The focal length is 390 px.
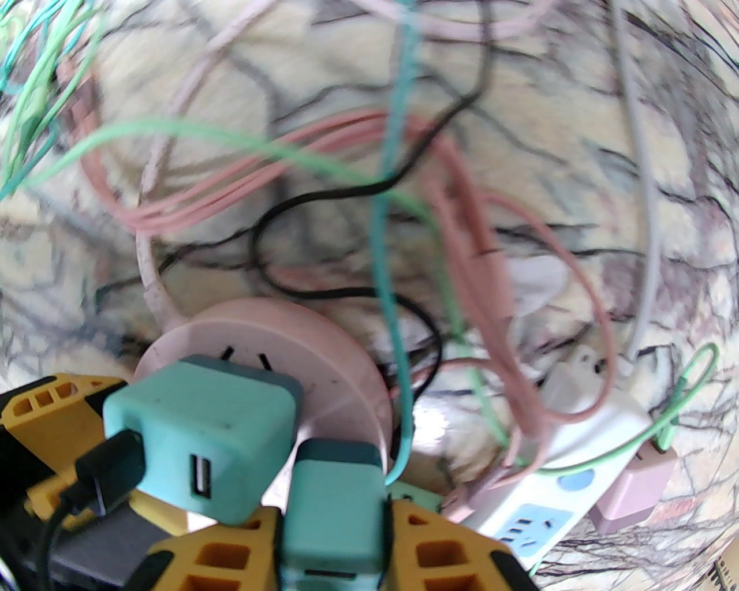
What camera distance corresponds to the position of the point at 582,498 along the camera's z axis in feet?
0.38

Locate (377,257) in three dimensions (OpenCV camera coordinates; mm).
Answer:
(15, -14, 133)

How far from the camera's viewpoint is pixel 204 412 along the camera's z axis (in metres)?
0.08

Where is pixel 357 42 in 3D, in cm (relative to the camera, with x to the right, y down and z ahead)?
(0.9, -9.1, 11.4)

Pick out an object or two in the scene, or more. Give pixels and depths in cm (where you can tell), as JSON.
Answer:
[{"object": "round pink socket", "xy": [335, 352], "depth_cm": 11.9}, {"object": "pink adapter", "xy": [636, 489]}]

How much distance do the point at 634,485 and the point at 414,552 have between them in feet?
0.49

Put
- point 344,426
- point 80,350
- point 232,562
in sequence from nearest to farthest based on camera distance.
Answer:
point 232,562
point 344,426
point 80,350

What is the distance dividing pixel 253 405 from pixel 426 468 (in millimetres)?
103

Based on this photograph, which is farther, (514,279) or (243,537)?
(514,279)

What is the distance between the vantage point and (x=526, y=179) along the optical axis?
119 mm

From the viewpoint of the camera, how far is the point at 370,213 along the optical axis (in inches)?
5.13

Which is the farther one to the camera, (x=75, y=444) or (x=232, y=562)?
(x=75, y=444)

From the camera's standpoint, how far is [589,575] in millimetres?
171

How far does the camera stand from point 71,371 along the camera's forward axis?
0.17 meters

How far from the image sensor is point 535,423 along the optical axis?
12.1cm

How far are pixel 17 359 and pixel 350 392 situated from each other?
0.22 m

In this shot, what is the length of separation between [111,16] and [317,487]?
207 mm

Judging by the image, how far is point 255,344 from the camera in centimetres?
11.4
